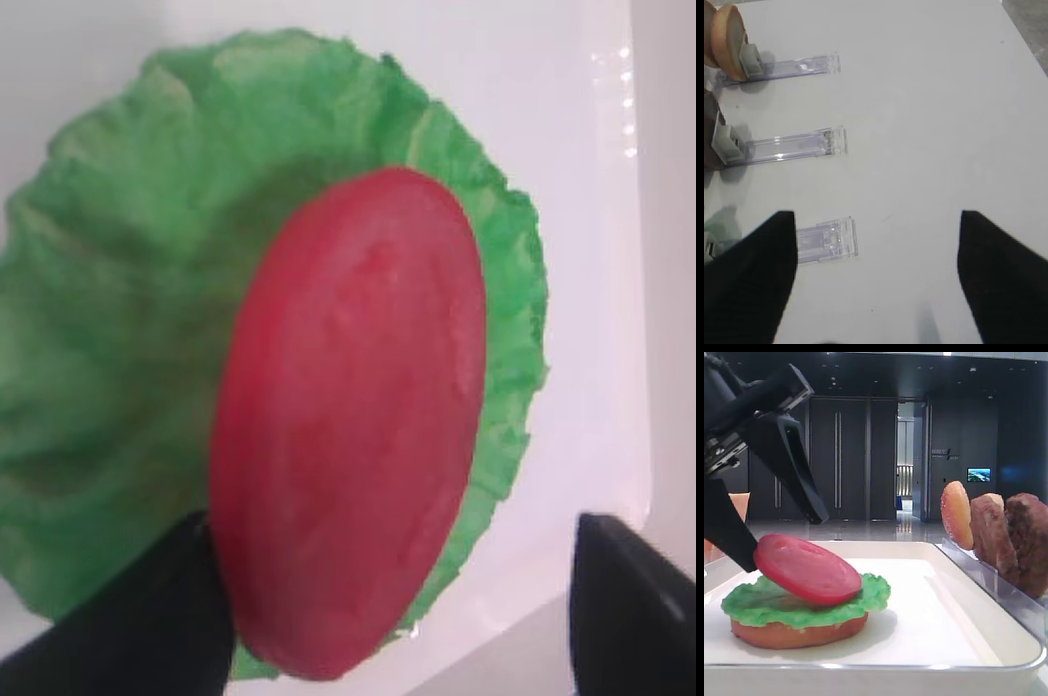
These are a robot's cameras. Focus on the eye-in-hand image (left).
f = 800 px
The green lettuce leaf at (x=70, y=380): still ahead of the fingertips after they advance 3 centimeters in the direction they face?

no

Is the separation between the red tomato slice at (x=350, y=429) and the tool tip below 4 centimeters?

yes

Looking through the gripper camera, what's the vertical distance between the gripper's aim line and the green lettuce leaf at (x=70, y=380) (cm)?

Roughly 2.1 centimeters up.

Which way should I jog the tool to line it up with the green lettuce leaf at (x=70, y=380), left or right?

From what I can see, left.

